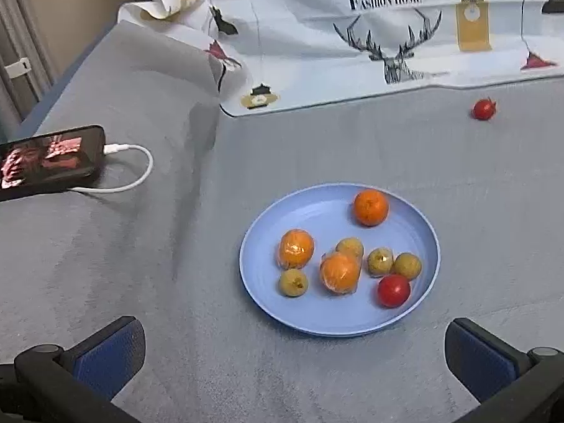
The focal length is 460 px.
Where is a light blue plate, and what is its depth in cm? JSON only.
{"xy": [319, 210], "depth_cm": 51.5}
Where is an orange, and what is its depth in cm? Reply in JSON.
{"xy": [295, 250], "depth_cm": 45.4}
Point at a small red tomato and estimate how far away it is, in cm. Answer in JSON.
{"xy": [392, 289], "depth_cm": 41.1}
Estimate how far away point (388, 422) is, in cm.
34.4
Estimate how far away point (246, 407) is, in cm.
36.3
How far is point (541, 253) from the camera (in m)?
0.44
